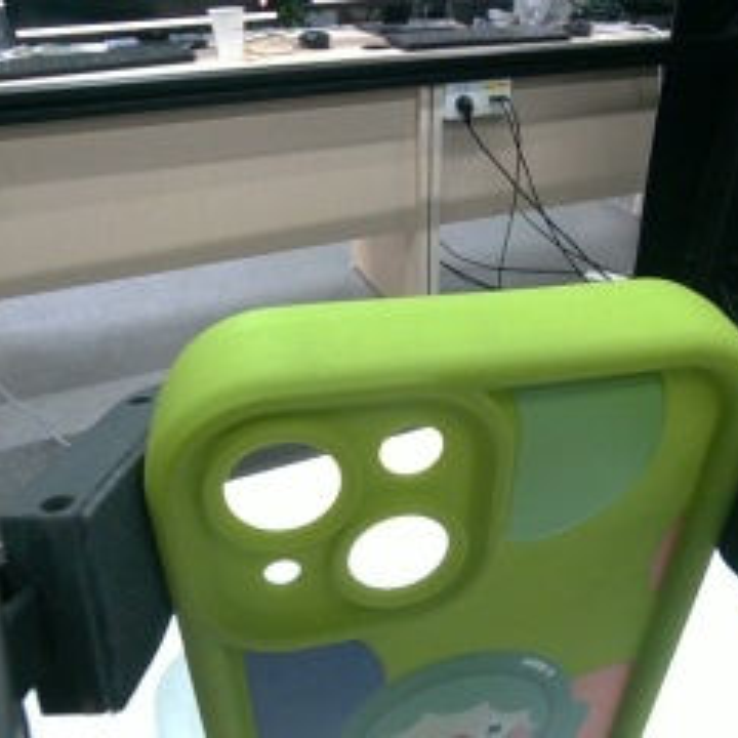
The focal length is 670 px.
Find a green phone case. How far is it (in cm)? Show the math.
Location: (441, 591)
Edge pixels: (159, 538), (730, 500)
Size in the image = sqrt((730 - 159)^2 + (538 - 500)^2) = 572 px
True size: about 7.3 cm
Distance from the camera = focal length * true size / size in the image = 670 * 7.3 / 572 = 8.6 cm
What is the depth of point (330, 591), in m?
0.086
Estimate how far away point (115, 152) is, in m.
1.393
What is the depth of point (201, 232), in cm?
155.7
